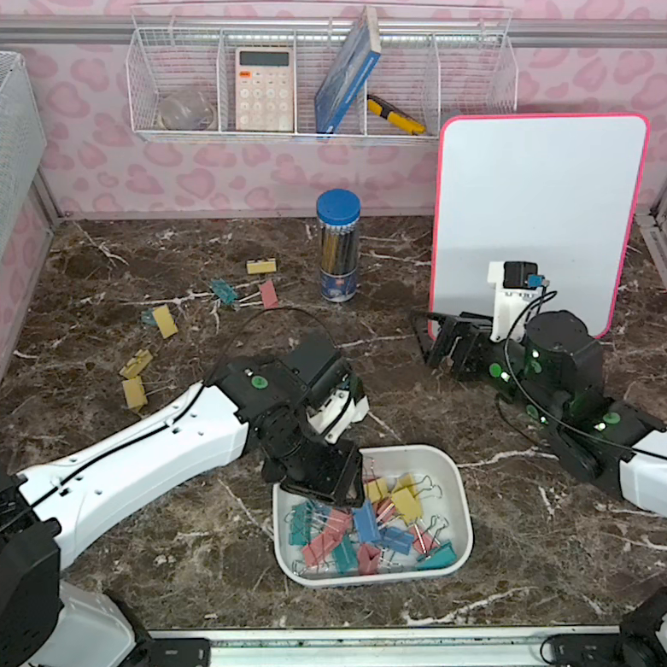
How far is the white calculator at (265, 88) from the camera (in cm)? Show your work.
Edge pixels: (265, 44), (265, 133)
True size ≈ 13.0 cm
Apparent size = 133 − 44 = 89 px
Focal length ≈ 640 px
Depth = focal length × true size / apparent size = 640 × 13.0 / 89 = 93.5 cm
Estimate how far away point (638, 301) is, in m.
1.10
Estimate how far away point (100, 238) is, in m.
1.21
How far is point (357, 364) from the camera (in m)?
1.02
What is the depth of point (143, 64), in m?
0.99
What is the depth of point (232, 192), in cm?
123.3
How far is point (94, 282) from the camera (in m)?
1.14
